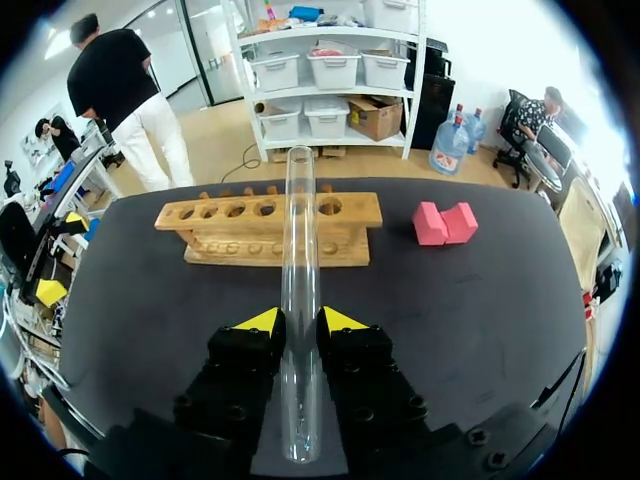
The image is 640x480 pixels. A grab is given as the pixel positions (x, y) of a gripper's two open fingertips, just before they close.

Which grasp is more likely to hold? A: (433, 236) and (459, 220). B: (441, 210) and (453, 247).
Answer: B

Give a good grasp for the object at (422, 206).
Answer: [[440, 206], [447, 253]]

